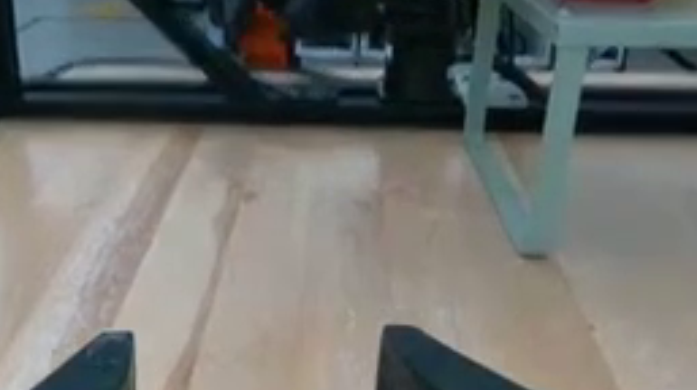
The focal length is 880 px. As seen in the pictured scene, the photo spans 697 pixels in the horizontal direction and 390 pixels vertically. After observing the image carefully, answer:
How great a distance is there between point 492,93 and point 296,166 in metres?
0.186

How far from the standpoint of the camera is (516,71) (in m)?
0.758

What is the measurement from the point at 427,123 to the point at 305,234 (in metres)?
0.231

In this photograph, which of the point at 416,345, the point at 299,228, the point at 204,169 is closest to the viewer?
the point at 416,345

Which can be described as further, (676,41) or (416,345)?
(676,41)

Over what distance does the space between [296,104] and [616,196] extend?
0.833ft

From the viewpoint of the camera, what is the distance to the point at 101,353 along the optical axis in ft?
0.304

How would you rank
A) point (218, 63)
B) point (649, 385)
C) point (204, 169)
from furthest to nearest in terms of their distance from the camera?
point (218, 63) > point (204, 169) > point (649, 385)

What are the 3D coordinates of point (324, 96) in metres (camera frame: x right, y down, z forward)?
(-0.023, -0.082, 0.739)

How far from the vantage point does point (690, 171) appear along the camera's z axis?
0.667m

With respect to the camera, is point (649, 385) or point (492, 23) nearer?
point (649, 385)

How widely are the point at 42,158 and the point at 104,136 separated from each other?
6.6 centimetres

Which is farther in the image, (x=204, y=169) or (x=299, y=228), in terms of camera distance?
(x=204, y=169)

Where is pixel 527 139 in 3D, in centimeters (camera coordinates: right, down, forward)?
(13.3, -4.3, 72.3)

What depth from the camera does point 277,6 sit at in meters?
0.522

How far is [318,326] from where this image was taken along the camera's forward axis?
17.47 inches

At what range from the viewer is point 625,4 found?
20.62 inches

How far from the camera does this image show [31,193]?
583 millimetres

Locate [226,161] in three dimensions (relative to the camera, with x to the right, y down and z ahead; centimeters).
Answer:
(-9.4, -2.6, 66.0)

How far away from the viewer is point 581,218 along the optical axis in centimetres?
58.3

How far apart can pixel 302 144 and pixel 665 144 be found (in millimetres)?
272

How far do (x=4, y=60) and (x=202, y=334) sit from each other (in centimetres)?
40.4

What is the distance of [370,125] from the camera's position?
2.425ft
